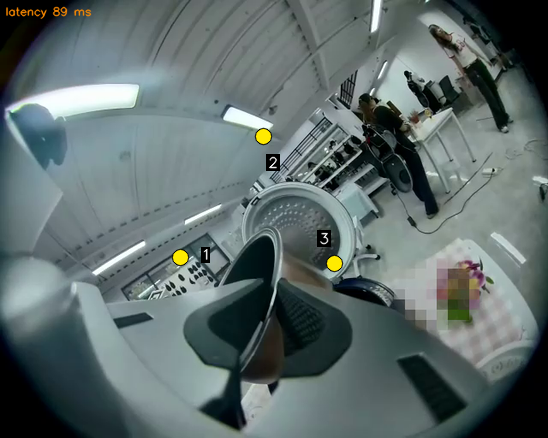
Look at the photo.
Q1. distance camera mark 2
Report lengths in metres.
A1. 2.65 metres

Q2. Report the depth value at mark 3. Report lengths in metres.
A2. 0.27 metres

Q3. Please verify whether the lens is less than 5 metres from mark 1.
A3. yes

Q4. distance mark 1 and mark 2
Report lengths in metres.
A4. 4.32 metres

